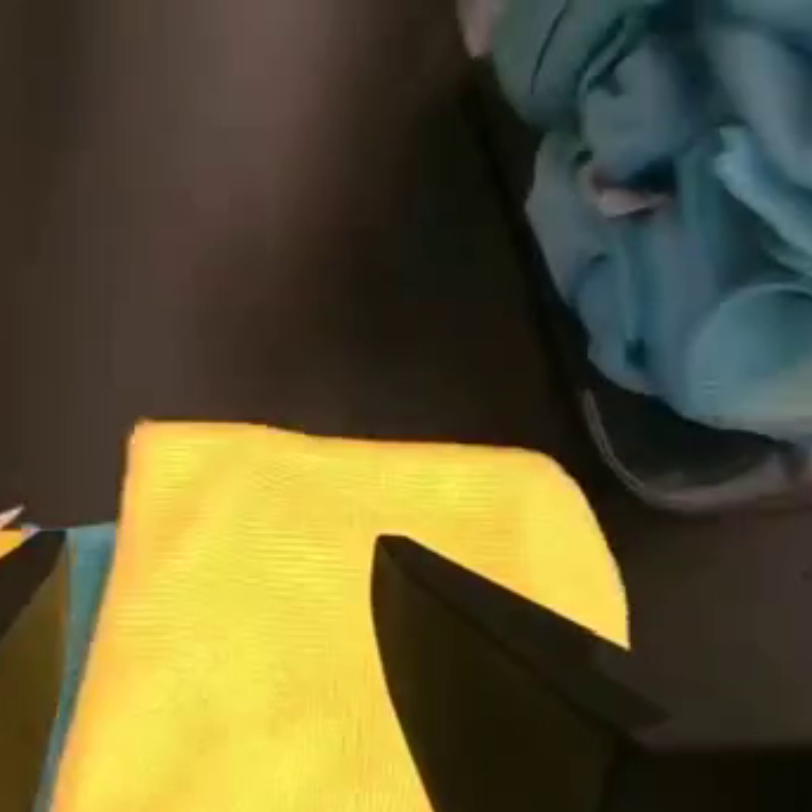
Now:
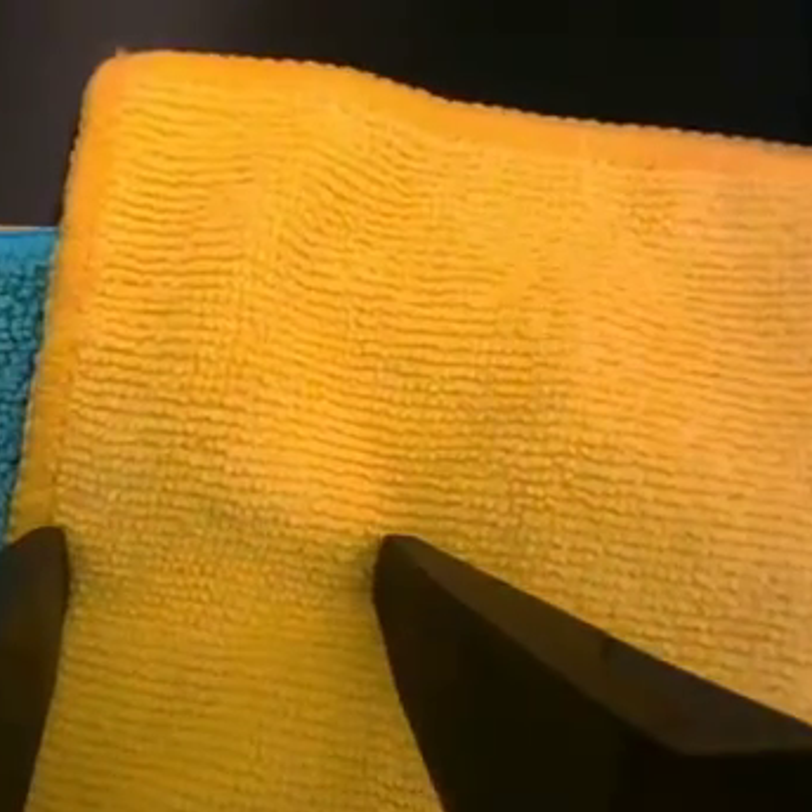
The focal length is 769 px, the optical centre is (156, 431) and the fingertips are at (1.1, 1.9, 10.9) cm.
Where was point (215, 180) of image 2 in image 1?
[195, 484]
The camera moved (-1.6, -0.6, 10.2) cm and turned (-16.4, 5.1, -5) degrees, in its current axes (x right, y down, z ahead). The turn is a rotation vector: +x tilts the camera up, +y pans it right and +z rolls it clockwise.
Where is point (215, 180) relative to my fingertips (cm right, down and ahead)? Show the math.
In image 1: (195, 484)
Lens distortion: small
Without the rotation = (195, 484) rotated by (16.4, -5.1, 5) degrees = (131, 262)
Disparity in x = 131 - 215 = -84 px
Pixels from centre = 131 - 156 = -25 px
Depth = (focal length * move right - pixels from centre * move ahead) / disparity = (769 * (-1.6) - (-25) * 10.2) / (-84) = (-1230.4 - (-255)) / (-84) = -975.4 / (-84) = 11.6 cm
Right of the camera = (x - centre x) * depth / focal length = (215 - 156) * 11.6 / 769 = 0.9 cm
Down from the camera = (y - centre y) * depth / focal length = (180 - 431) * 11.6 / 769 = -3.8 cm
From the fingertips = (right, down, depth) - fingertips = (0.9, -3.8, 11.6) - (1.1, 1.9, 10.9) = (-0.2, -5.7, 0.7) cm
Between the fingers? no
